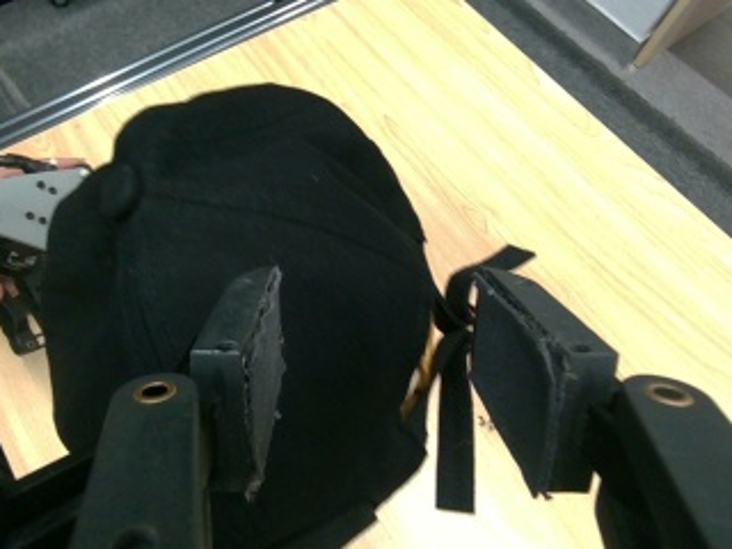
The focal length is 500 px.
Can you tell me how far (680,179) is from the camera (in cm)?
129.9

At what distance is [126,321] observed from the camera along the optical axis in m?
0.127

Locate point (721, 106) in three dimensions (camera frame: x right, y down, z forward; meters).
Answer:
(0.970, -0.461, 1.413)

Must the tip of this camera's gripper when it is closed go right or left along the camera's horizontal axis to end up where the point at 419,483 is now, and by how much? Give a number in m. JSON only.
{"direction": "right", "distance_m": 0.036}

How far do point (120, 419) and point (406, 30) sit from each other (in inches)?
22.37

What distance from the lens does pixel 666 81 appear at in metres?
1.432

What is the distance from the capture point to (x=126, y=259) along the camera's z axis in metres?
0.136

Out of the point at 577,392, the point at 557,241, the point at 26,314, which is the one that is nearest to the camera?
the point at 577,392

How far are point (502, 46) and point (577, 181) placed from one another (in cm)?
18.1

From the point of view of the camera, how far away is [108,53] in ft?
4.160

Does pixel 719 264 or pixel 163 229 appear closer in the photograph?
pixel 163 229

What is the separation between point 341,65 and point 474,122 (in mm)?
149

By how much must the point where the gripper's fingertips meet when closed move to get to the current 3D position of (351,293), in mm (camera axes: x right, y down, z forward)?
(-6, -1, 30)

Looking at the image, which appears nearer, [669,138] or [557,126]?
[557,126]

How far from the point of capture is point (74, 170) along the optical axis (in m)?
0.298

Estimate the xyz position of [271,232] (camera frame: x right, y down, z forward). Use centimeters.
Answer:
(-2.6, -1.1, 13.2)

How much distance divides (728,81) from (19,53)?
1.934 m

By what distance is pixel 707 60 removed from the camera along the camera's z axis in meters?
1.484

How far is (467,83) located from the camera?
0.522 meters

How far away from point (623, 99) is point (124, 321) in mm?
1567

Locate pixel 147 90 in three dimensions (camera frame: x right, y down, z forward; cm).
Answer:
(-21.5, -18.1, 47.4)

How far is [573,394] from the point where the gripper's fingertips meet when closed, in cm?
5.0

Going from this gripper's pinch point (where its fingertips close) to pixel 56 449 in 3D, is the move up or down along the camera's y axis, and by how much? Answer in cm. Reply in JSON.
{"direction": "down", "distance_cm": 11.7}

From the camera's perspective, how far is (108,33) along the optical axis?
1.297 m

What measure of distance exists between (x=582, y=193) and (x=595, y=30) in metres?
1.226

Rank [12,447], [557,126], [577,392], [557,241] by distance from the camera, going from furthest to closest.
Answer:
[557,126]
[557,241]
[12,447]
[577,392]

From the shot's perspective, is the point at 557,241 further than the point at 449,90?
No
